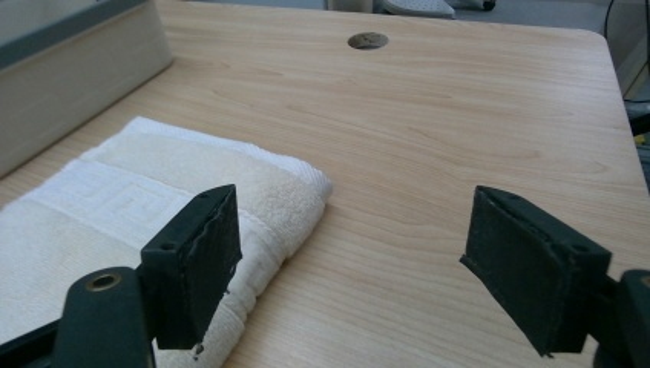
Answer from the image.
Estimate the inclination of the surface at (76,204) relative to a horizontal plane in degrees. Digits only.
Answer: 6
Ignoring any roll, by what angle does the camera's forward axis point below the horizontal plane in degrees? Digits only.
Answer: 46
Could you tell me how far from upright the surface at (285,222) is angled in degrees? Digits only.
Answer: 45
